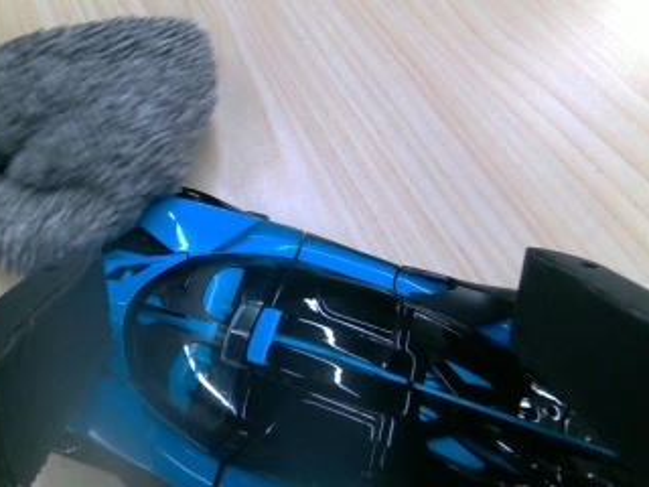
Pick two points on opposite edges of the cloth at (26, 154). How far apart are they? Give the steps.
Real span ≈ 6.3 cm
Edge pixels: (20, 269), (33, 36)
Span in the image = √((33 - 20)² + (269 - 36)²) = 233 px
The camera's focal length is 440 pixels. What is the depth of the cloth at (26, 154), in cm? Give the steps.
Distance = focal length × real span / span in the image = 440 × 6.3 / 233 = 11.9 cm
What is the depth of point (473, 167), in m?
0.150
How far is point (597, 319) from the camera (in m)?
0.068
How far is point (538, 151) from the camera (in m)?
0.154
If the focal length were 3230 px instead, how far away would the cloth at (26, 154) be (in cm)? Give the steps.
Distance = focal length × real span / span in the image = 3230 × 6.3 / 233 = 87.3 cm
